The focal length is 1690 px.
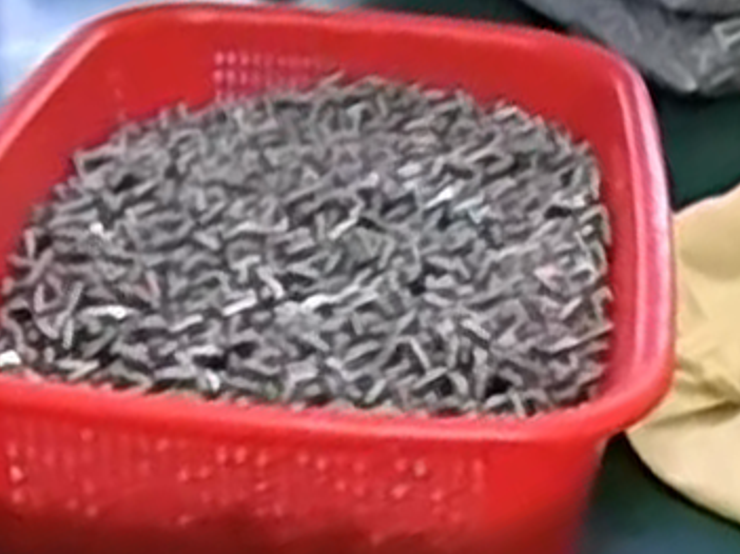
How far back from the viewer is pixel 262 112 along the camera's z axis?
612 millimetres

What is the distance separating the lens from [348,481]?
409mm

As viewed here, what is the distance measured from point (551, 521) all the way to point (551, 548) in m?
0.012

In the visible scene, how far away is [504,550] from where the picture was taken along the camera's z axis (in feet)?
1.402

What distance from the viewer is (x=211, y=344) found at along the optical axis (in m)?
0.464

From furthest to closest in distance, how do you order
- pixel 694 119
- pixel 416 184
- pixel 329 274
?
pixel 694 119
pixel 416 184
pixel 329 274

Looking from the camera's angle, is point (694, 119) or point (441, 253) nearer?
point (441, 253)

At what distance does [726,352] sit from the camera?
51.7cm

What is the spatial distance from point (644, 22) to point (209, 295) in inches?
14.70

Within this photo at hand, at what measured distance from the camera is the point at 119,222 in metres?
0.513

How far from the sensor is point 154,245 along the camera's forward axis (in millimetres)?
503

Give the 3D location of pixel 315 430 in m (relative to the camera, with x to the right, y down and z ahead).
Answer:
(-0.012, 0.036, 0.393)

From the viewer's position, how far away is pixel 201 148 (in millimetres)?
566

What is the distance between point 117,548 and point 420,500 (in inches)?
3.19

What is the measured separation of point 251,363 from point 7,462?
0.072m

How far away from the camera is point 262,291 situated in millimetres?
491

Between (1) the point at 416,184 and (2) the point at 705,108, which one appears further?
(2) the point at 705,108

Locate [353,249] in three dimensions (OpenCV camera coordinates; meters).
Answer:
(-0.005, -0.008, 0.513)

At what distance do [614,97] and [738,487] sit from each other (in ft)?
0.544

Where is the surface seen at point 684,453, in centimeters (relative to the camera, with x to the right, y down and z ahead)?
(9.4, 5.3, 50.3)

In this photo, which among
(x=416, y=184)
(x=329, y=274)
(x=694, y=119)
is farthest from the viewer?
(x=694, y=119)

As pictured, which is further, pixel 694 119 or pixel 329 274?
pixel 694 119

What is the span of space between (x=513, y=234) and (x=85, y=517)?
0.173 metres
